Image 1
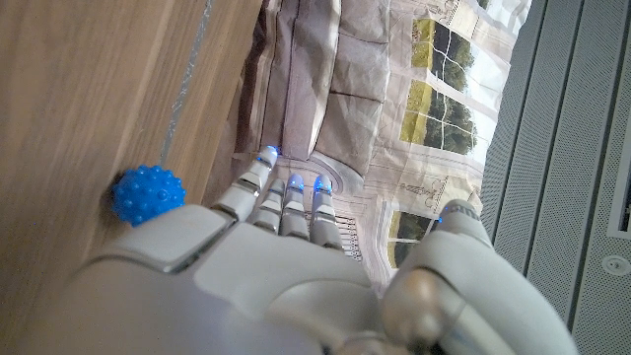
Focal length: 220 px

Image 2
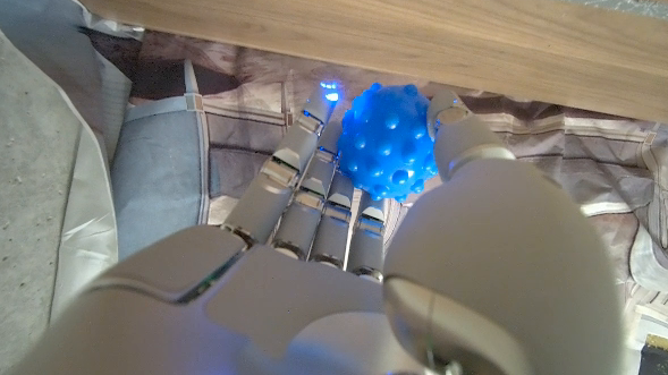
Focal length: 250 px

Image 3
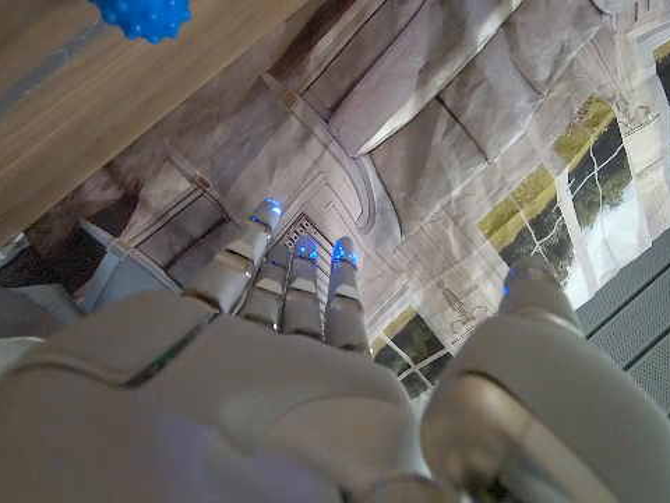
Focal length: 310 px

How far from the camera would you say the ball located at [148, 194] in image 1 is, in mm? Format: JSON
{"answer_mm": 209}

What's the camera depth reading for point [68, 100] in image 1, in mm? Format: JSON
{"answer_mm": 151}

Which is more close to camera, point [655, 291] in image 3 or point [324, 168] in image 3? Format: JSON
{"answer": "point [324, 168] in image 3"}

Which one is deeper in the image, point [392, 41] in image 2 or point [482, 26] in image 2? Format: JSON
{"answer": "point [392, 41] in image 2"}

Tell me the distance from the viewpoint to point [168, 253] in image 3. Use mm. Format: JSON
{"answer_mm": 552}

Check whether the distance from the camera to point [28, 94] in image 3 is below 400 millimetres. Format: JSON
{"answer": true}

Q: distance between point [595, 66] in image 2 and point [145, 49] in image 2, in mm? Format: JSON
{"answer_mm": 695}

